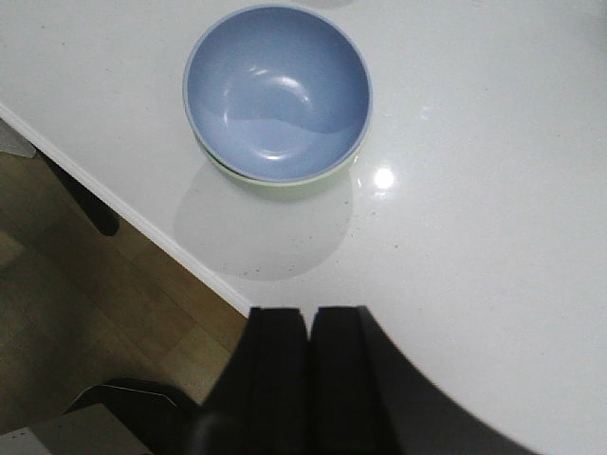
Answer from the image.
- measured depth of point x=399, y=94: 427 millimetres
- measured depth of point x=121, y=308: 1180 millimetres
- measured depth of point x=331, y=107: 378 millimetres
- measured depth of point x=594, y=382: 309 millimetres
